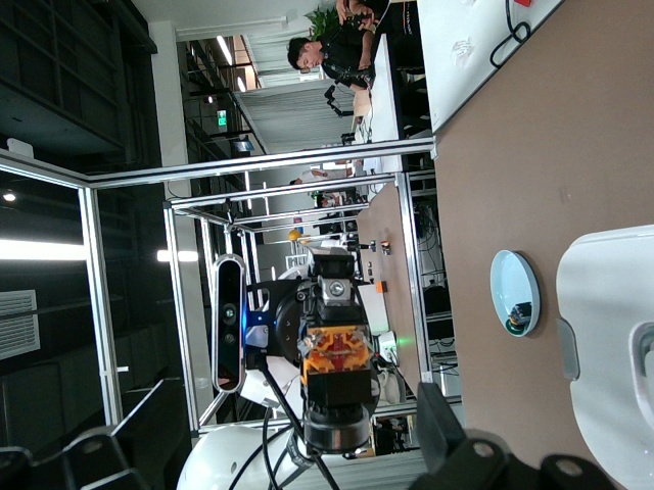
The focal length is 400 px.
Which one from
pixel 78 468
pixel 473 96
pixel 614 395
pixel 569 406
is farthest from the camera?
pixel 473 96

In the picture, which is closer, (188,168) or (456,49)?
(456,49)

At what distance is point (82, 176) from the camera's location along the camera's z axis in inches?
49.93

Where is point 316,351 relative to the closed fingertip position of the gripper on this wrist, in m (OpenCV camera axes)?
(0.004, -0.008, 0.029)

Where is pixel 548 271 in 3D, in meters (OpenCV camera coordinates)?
(0.407, 0.046, 0.732)

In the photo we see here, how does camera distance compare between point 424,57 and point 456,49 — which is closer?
point 456,49

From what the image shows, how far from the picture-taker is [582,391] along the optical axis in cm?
40.5

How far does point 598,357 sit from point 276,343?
305mm

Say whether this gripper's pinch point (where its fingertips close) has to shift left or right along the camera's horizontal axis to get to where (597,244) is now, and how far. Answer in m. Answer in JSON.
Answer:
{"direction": "right", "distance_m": 0.255}

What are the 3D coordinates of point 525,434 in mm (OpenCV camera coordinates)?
(451, 432, 901)

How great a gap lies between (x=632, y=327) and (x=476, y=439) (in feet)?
0.987

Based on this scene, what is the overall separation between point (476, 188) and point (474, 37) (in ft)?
1.171

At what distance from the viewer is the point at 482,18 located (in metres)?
0.867

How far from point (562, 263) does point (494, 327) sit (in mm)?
649

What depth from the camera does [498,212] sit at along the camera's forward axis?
0.913 meters

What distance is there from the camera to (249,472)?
49.7 centimetres

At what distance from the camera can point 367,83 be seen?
2654 mm

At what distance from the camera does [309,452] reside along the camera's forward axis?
0.204 meters

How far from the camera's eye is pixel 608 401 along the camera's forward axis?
0.366 m

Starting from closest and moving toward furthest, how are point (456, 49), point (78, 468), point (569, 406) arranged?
point (78, 468) < point (569, 406) < point (456, 49)

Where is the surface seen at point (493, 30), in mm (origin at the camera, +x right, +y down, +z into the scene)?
(345, -458, 827)

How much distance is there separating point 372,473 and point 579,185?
0.932m

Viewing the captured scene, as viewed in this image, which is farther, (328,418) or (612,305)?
(612,305)

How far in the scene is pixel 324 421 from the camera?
0.191 metres

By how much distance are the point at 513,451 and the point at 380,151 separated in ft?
3.098

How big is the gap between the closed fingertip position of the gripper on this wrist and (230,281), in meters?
0.176

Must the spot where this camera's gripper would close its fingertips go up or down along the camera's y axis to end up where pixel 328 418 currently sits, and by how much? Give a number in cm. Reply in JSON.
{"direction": "down", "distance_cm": 2.3}
